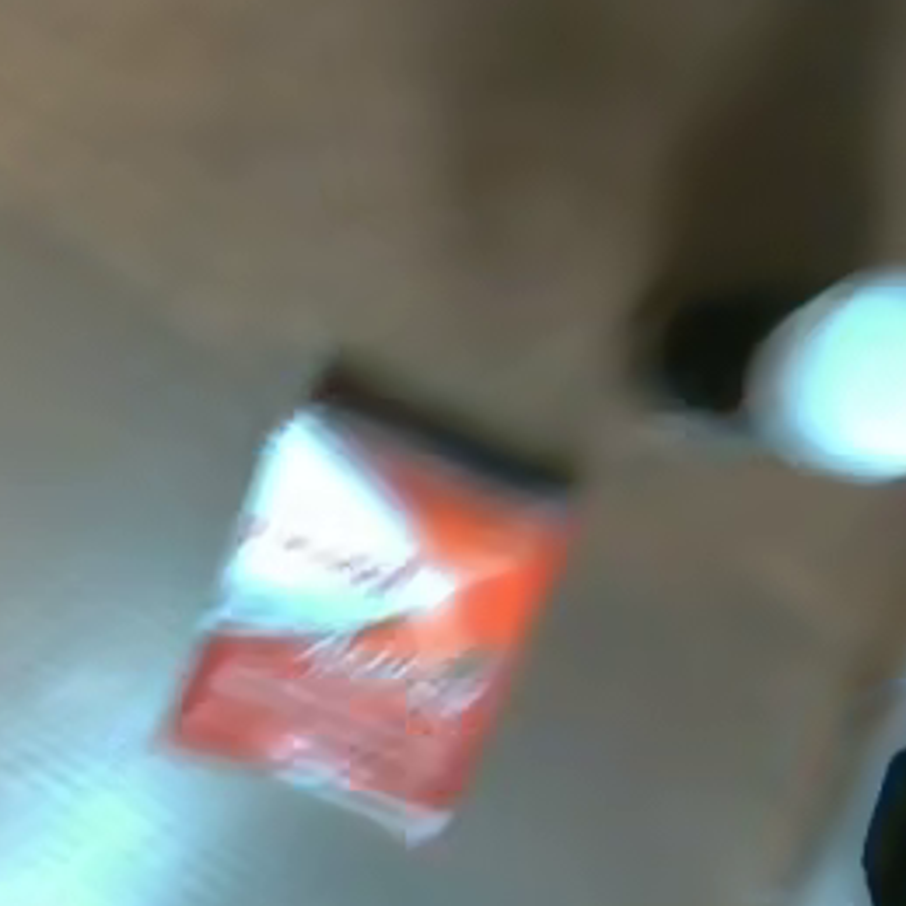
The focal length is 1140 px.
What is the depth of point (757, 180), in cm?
28.1
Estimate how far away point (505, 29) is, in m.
0.28
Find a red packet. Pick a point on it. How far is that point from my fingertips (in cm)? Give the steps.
Where the fingertips would meet: pixel (291, 816), depth ≈ 9.5 cm
Red packet: pixel (400, 550), depth ≈ 25.6 cm
Ahead = object depth - fingertip depth = 25.6 - 9.5 = 16.1 cm
Right of the fingertips ≈ 2.3 cm
Down from the fingertips ≈ -0.3 cm
Total distance = √(ahead² + right² + down²) = √(16.1² + 2.3² + (-0.3)²) = 16.3 cm
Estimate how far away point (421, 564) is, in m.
0.26
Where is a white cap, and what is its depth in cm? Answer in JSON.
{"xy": [890, 365], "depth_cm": 17.1}
